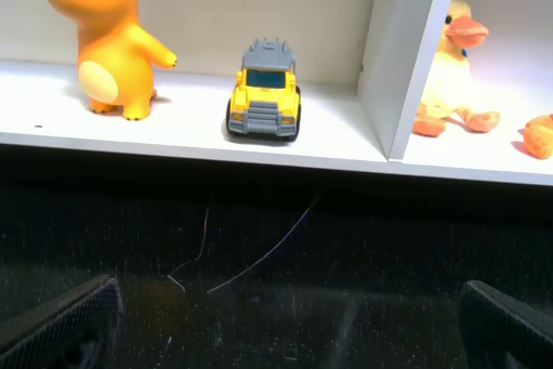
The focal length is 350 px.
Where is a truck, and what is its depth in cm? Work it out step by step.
Position in the image: (264, 107)
Edges: (235, 85), (300, 92)
Span in pixels = √((300 − 235)² + (92 − 85)²) = 65 px
Real span ≈ 5.4 cm
Distance = focal length × real span ÷ span in pixels = 350 × 5.4 ÷ 65 = 29.1 cm
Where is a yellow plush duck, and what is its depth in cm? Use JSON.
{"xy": [446, 97], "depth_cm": 33.2}
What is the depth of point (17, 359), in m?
0.07
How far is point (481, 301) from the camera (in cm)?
8.5
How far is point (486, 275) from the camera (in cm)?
31.8
